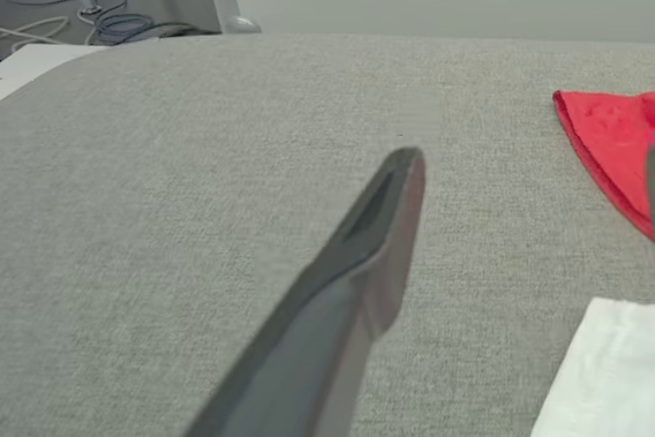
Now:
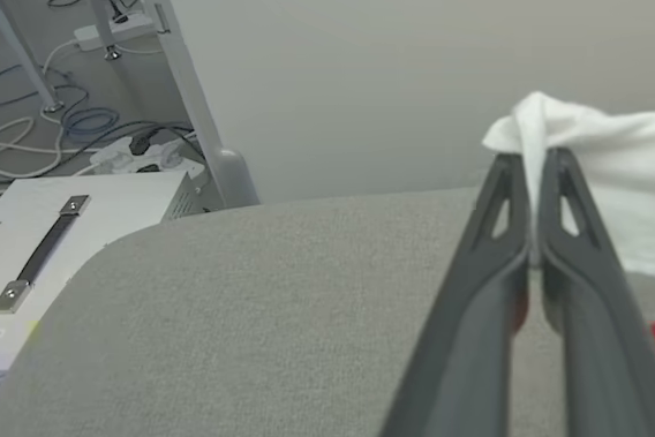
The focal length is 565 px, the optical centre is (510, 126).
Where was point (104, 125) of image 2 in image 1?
[136, 28]
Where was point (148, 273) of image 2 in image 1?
[110, 69]
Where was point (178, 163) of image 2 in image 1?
hidden
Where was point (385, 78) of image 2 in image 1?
out of view
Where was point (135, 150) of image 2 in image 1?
hidden
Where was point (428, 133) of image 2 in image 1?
[465, 15]
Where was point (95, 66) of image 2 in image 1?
out of view
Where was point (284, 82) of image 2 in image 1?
out of view
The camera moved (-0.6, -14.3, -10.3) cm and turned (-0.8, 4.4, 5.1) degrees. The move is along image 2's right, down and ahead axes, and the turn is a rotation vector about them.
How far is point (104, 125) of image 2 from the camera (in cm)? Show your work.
Same point in image 1: (136, 28)
Lens distortion: small
With the camera's turn undone = (136, 28) rotated by (0.8, -4.4, -5.1) degrees = (61, 52)
Parallax in y = 52 - 125 = -73 px
Pixels from centre = 52 - 126 = -74 px
Depth = (focal length * move down - pixels from centre * move ahead) / parallax = (565 * (-14.3) - (-74) * (-10.3)) / (-73) = (-8079.5 - 762.2) / (-73) = -8841.7 / (-73) = 121.1 cm
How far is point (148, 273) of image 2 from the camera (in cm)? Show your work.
Same point in image 1: (110, 69)
Lens distortion: small
With the camera's turn undone = (110, 69) rotated by (0.8, -4.4, -5.1) degrees = (36, 97)
Parallax in y = 97 - 273 = -176 px
Pixels from centre = 97 - 126 = -29 px
Depth = (focal length * move down - pixels from centre * move ahead) / parallax = (565 * (-14.3) - (-29) * (-10.3)) / (-176) = (-8079.5 - 298.7) / (-176) = -8378.2 / (-176) = 47.6 cm
